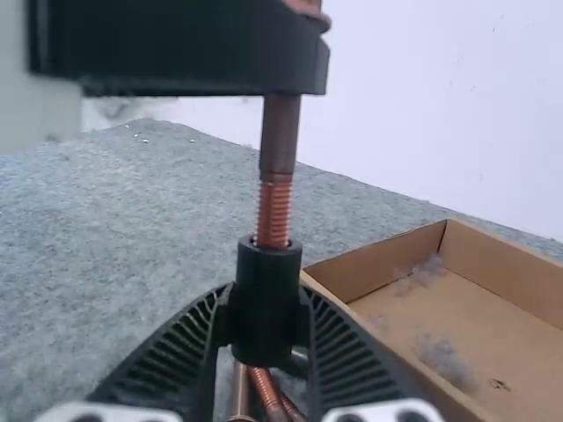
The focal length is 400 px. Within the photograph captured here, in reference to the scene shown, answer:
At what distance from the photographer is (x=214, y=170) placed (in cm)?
53.0

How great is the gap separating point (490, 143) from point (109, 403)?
0.450m

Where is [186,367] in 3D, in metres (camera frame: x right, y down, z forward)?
(-0.023, 0.035, 0.089)

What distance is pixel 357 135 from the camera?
1.721 feet

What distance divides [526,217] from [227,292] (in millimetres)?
417

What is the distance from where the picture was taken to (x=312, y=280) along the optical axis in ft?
0.753

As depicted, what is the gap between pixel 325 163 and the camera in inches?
22.42

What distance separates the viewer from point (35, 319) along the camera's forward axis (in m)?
0.237

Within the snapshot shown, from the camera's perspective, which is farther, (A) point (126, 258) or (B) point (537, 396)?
(A) point (126, 258)

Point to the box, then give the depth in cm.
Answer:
[457, 300], 30.6 cm

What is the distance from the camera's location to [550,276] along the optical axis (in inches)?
11.08

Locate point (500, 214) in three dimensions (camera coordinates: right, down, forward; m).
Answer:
(0.238, 0.004, 0.450)

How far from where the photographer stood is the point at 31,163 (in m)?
0.492

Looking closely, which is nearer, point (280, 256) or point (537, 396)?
point (280, 256)

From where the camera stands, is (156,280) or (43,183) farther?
(43,183)

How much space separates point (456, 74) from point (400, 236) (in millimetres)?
225

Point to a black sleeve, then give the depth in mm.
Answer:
(265, 294), 112 mm

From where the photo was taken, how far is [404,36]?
446 millimetres

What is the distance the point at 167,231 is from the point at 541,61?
38.5 centimetres
